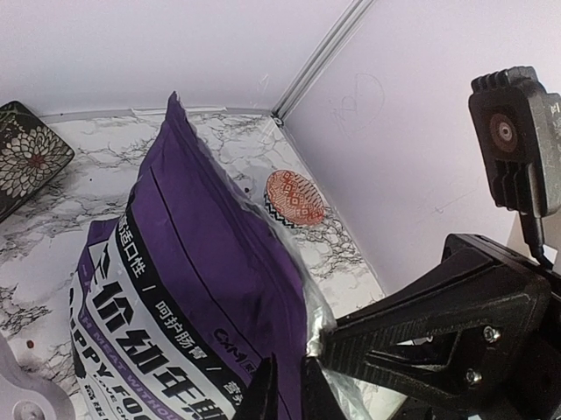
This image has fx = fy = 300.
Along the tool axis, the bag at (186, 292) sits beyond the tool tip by 37 millimetres.
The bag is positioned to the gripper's left.
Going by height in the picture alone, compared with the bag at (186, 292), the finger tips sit lower.
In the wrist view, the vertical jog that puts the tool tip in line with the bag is 3 millimetres up.
